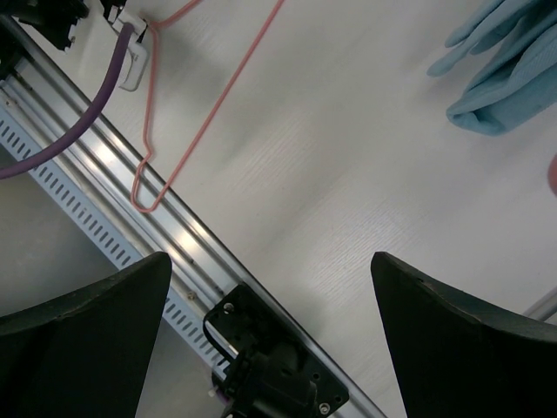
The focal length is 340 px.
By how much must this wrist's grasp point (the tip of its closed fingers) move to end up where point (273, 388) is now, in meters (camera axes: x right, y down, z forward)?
(0.000, 0.136, 0.151)

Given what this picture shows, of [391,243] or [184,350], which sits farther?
[184,350]

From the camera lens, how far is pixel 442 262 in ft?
1.285

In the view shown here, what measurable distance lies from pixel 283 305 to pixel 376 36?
1.086 feet

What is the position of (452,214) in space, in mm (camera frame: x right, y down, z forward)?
(197, 3, 383)

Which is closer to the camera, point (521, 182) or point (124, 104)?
point (521, 182)

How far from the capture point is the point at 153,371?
467 millimetres

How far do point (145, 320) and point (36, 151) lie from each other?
443 millimetres

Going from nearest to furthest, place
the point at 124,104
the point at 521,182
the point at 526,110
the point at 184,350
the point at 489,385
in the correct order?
the point at 489,385
the point at 526,110
the point at 521,182
the point at 124,104
the point at 184,350

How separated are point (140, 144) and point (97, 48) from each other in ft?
0.425

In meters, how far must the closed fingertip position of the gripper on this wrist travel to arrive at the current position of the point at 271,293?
0.291

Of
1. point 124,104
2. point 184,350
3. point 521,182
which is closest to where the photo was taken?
point 521,182

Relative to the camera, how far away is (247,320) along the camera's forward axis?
43.1cm

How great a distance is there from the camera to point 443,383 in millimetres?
88

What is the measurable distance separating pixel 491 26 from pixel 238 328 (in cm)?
39.2

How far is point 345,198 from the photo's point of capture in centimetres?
39.9

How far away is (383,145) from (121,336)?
1.140 feet

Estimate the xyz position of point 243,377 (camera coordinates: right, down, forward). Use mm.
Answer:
(-32, 149, 305)

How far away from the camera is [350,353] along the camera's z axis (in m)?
0.422

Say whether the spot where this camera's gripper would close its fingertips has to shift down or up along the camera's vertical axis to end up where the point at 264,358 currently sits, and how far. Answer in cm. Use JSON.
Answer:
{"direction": "down", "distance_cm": 11.7}

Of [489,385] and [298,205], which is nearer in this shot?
[489,385]

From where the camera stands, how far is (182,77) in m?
0.410

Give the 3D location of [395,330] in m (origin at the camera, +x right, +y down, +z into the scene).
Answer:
(0.042, 0.042, 0.121)

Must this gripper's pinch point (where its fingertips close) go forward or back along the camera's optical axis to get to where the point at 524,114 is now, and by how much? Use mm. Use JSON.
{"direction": "forward", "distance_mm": 92}

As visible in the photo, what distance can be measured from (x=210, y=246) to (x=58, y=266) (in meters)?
0.223

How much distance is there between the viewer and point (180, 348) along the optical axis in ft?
1.498

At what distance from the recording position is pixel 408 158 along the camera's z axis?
38.3 cm
